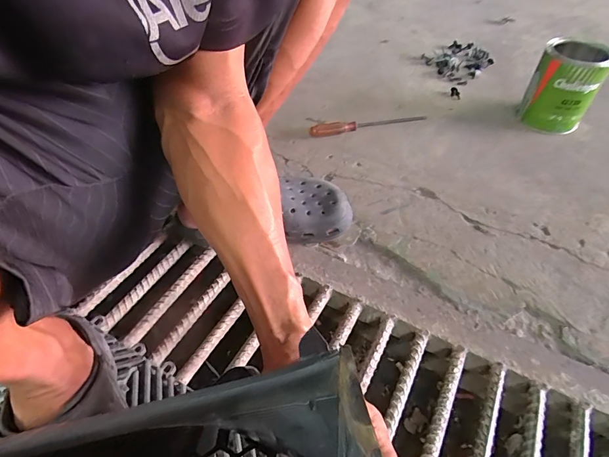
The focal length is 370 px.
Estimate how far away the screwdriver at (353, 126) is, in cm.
71.4
